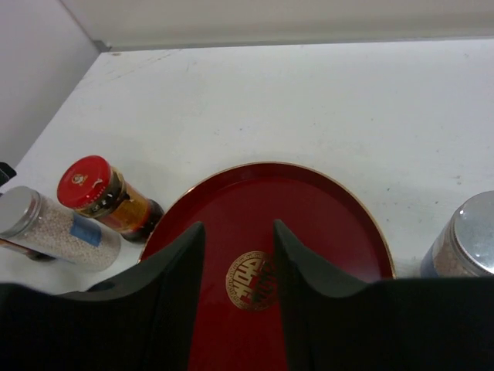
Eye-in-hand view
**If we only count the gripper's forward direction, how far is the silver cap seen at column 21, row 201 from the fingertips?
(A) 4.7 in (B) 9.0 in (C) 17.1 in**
A

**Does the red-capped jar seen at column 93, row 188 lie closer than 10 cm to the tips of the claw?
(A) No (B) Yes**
A

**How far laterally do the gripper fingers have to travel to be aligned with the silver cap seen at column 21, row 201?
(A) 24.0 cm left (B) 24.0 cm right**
A

